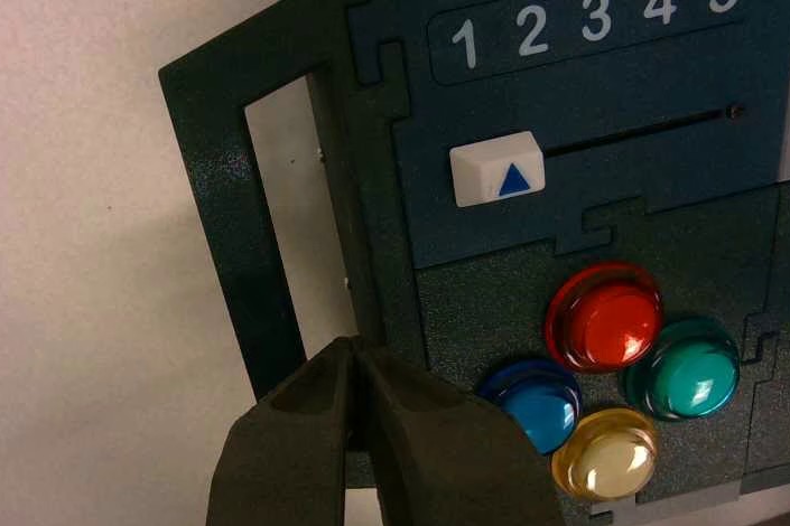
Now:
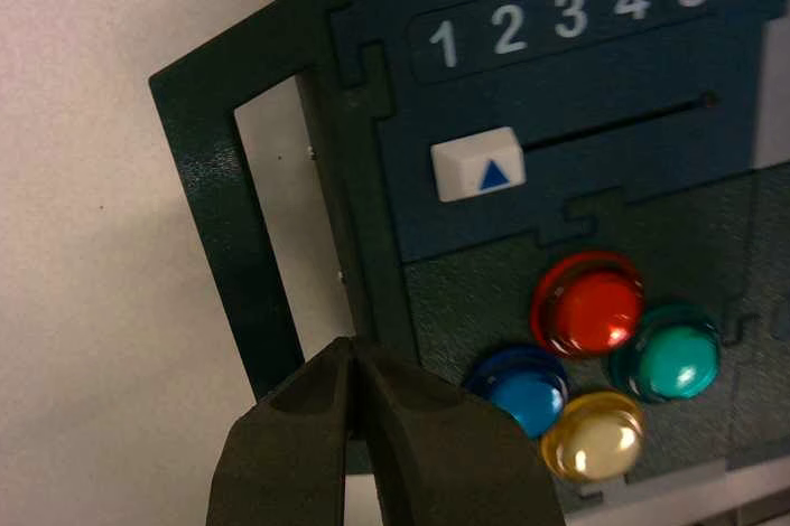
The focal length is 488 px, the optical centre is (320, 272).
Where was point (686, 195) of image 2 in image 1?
[708, 207]
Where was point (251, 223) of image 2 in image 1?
[264, 226]
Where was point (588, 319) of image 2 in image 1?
[604, 332]
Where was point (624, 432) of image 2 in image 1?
[637, 450]
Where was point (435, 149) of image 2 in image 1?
[453, 152]
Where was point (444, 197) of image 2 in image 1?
[460, 202]
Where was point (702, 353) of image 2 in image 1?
[719, 370]
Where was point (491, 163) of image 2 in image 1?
[510, 168]
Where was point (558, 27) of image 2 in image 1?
[584, 30]
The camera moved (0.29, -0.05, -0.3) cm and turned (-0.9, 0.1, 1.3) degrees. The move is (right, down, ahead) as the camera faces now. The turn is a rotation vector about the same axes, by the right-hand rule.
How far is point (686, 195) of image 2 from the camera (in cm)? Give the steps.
Match in image 1: (708, 207)
Lens distortion: small
Without the rotation = (708, 207) rotated by (0.9, -0.1, -1.3) degrees = (706, 190)
Disparity in x = 706 - 686 = 20 px
Pixels from centre = 706 - 320 = 386 px
Depth = (focal length × move right - pixels from centre × move ahead) / disparity = (488 × 0.29 - 386 × (-0.3)) / 20 = (141.52 - (-115.8)) / 20 = 257.32 / 20 = 12.9 cm
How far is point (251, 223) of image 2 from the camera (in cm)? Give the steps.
Match in image 1: (264, 226)
Lens distortion: small
Without the rotation = (264, 226) rotated by (0.9, -0.1, -1.3) degrees = (262, 220)
Disparity in x = 262 - 251 = 11 px
Pixels from centre = 262 - 320 = -58 px
Depth = (focal length × move right - pixels from centre × move ahead) / disparity = (488 × 0.29 - (-58) × (-0.3)) / 11 = (141.52 - 17.4) / 11 = 124.12 / 11 = 11.3 cm
